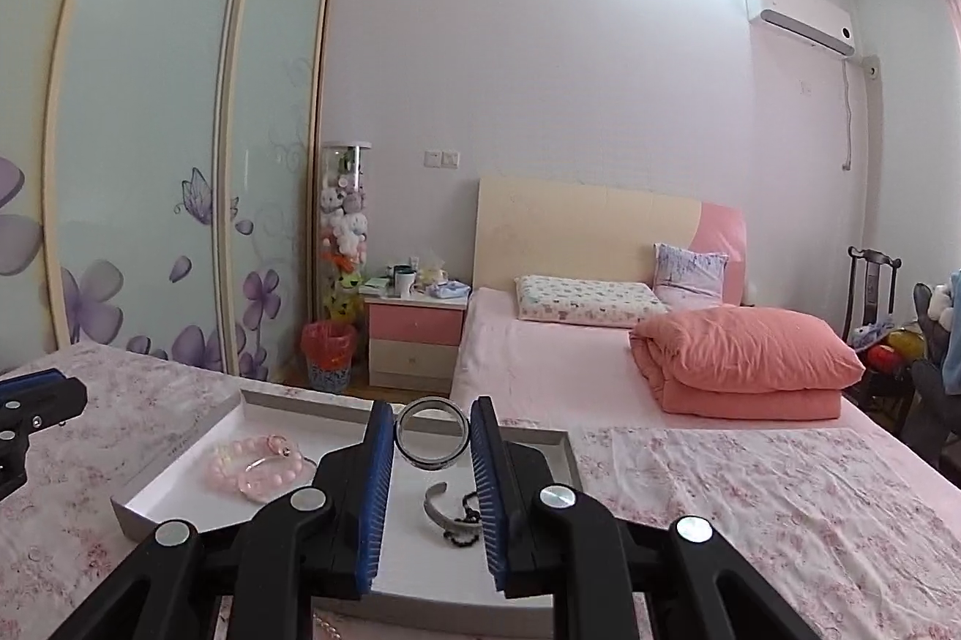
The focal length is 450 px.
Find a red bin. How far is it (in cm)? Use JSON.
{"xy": [328, 353], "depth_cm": 205.6}
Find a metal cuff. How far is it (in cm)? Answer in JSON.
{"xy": [445, 507], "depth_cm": 32.9}
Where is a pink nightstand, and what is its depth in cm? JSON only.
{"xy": [415, 336], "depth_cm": 209.9}
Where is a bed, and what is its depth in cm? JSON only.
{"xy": [580, 357], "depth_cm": 148.5}
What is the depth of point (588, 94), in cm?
206.4
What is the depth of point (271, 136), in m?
1.85
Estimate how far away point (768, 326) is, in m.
1.07
